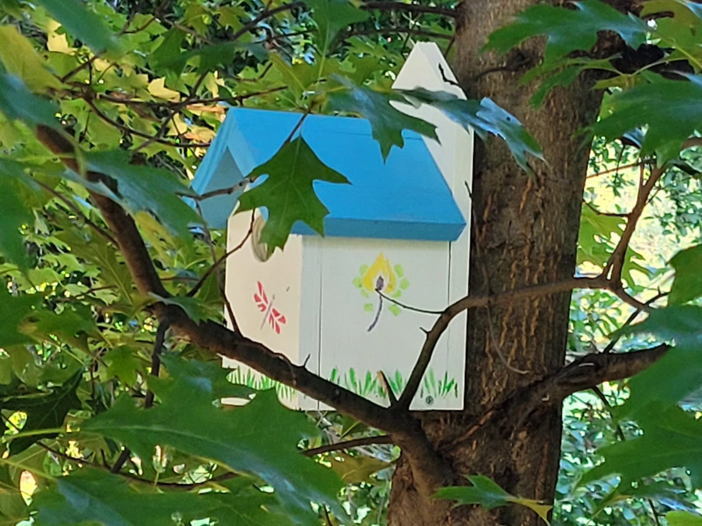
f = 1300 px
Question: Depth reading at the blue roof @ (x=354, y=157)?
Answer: 114.6 cm

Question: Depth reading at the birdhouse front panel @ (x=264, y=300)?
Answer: 117.5 cm

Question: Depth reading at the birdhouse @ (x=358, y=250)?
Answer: 111.0 cm

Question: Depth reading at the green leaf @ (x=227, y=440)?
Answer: 76.4 cm

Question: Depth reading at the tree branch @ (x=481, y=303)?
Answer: 101.7 cm

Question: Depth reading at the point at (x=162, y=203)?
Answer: 75.1 cm

